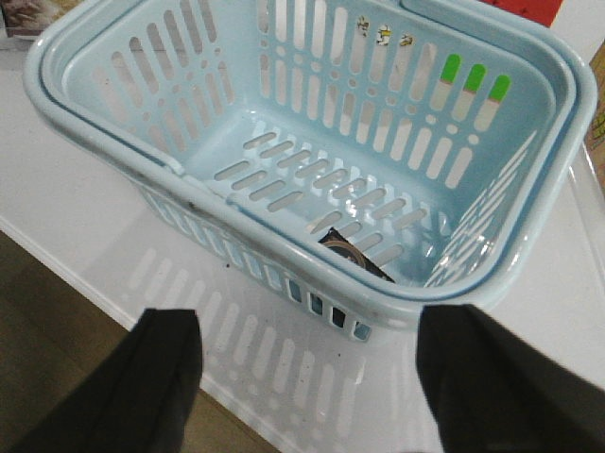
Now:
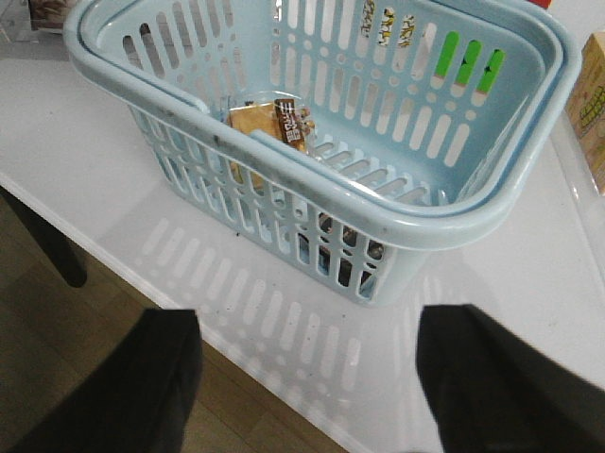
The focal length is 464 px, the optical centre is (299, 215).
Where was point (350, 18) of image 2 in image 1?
[342, 33]
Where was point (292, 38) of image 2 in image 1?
[281, 51]
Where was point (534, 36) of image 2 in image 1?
[543, 63]
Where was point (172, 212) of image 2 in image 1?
[159, 241]
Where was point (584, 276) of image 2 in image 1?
[592, 304]
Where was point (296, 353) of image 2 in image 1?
[289, 396]
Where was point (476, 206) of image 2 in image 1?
[476, 285]
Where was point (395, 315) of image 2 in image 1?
[393, 352]
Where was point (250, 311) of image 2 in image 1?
[241, 351]
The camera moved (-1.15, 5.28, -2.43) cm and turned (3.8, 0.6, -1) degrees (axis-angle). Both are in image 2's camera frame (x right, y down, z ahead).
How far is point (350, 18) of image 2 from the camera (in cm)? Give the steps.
Same point in image 1: (342, 33)
Lens distortion: small
Without the rotation = (342, 33) rotated by (-3.8, -0.6, 1) degrees = (339, 69)
Disparity in y = 69 − 18 = 51 px
Pixels from centre = 69 − 215 = -146 px
Depth = (focal length × move down − pixels from centre × move ahead) / disparity = (464 × 5.28 − (-146) × (-2.43)) / 51 = (2449.92 − 354.78) / 51 = 2095.14 / 51 = 41.1 cm
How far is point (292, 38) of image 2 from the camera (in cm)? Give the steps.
Same point in image 1: (281, 51)
Lens distortion: small
Without the rotation = (281, 51) rotated by (-3.8, -0.6, 1) degrees = (279, 84)
Disparity in y = 84 − 38 = 46 px
Pixels from centre = 84 − 215 = -131 px
Depth = (focal length × move down − pixels from centre × move ahead) / disparity = (464 × 5.28 − (-131) × (-2.43)) / 46 = (2449.92 − 318.33) / 46 = 2131.59 / 46 = 46.3 cm
